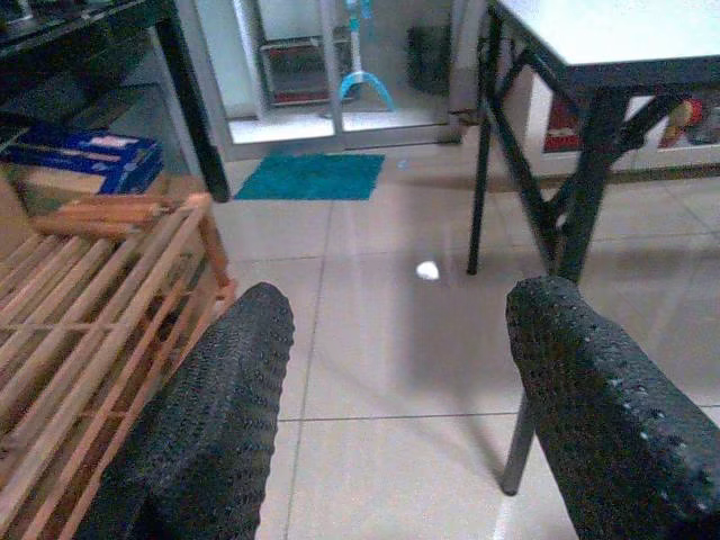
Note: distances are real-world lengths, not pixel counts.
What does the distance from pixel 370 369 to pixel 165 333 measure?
42.4 centimetres

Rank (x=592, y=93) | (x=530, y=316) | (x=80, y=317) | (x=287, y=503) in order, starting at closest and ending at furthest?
1. (x=530, y=316)
2. (x=592, y=93)
3. (x=80, y=317)
4. (x=287, y=503)

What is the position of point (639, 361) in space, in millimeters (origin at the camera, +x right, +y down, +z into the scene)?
(40, 14, 67)

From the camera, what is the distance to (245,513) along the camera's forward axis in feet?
0.23

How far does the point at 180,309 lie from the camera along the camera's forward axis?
0.90m

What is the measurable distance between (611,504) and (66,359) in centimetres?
60.7

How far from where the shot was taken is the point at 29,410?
444 mm

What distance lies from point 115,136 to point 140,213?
1.259 ft

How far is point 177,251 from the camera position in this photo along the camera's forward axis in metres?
0.65

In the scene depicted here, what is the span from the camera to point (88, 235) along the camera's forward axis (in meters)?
0.68

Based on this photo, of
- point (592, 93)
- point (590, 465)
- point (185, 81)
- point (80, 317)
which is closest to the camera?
point (590, 465)

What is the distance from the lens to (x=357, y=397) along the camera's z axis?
3.122 ft

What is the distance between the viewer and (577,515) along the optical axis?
0.234 ft

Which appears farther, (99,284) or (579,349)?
(99,284)

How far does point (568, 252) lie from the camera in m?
0.47

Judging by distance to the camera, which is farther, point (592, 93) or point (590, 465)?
point (592, 93)

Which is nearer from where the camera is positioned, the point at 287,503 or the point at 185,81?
the point at 287,503

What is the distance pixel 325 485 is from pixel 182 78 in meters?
1.18

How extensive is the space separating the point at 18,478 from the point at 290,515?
0.49m

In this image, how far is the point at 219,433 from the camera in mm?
61

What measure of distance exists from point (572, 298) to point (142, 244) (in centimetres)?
71.4

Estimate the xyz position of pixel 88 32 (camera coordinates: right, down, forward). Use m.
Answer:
(-0.546, -0.470, 0.906)

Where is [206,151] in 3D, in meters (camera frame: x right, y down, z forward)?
(-0.506, -0.378, 1.477)
